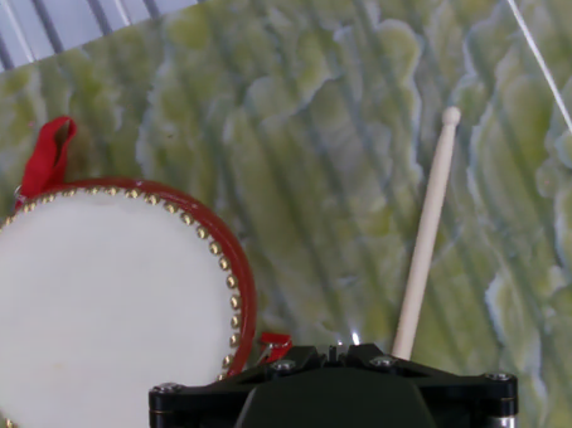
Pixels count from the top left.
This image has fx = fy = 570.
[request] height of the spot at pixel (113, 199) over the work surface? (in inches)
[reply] Its height is 4.4 inches.
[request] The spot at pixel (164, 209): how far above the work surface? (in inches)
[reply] Its height is 4.3 inches.
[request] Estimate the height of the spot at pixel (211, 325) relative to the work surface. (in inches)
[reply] It's 4.4 inches up.
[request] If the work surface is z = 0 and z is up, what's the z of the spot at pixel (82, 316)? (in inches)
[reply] It's 4.5 inches up.
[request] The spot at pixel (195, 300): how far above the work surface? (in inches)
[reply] Its height is 4.4 inches.
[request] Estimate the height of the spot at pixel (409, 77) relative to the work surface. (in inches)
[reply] Its height is 0.0 inches.
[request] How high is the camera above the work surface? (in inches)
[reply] The camera is at 18.5 inches.
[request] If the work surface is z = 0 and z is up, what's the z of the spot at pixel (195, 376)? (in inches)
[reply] Its height is 4.4 inches.
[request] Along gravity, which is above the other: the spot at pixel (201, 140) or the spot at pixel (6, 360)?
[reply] The spot at pixel (6, 360) is higher.
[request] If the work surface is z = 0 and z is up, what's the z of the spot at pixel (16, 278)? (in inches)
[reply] Its height is 4.4 inches.
